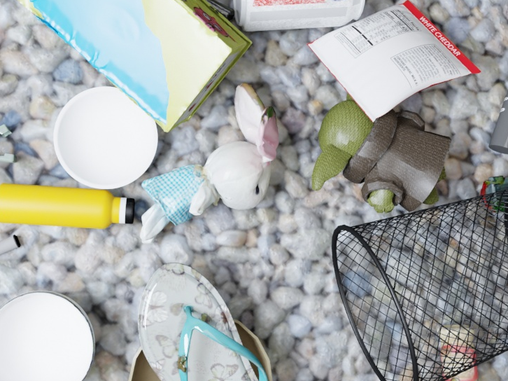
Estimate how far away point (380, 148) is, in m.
0.68
